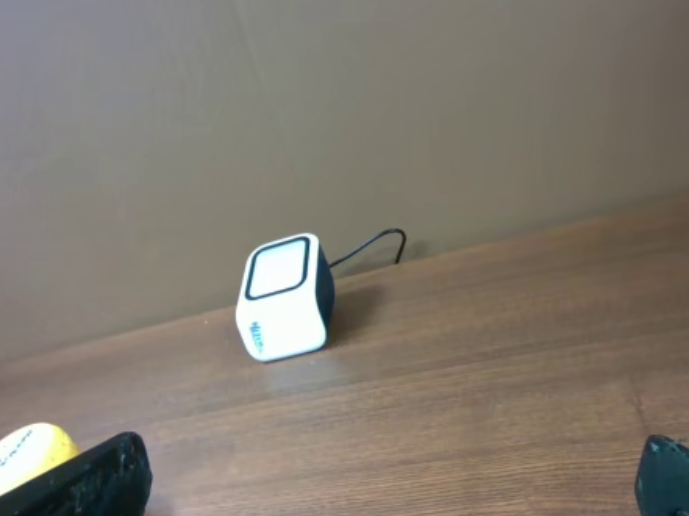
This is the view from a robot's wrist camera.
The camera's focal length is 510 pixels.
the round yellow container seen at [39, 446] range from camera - 34 centimetres
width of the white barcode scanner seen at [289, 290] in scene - 10 centimetres
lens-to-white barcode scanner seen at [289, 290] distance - 51 centimetres
